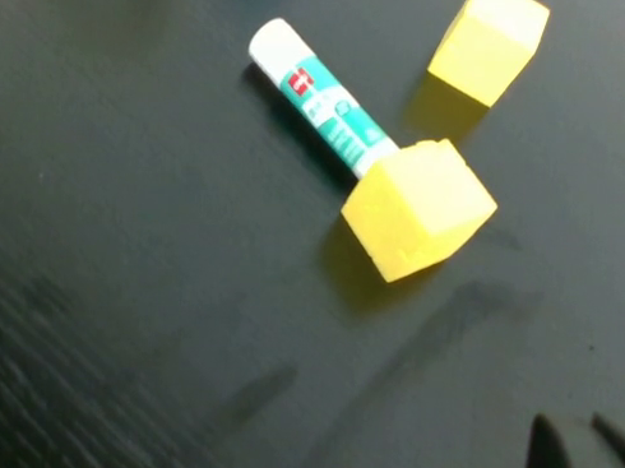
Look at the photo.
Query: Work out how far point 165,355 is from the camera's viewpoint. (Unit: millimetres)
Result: 228
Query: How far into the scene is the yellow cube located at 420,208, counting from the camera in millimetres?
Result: 255
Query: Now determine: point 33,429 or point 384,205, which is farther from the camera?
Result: point 384,205
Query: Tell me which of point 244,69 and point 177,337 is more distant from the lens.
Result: point 244,69
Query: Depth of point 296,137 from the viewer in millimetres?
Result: 297
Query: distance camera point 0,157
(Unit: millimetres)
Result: 243
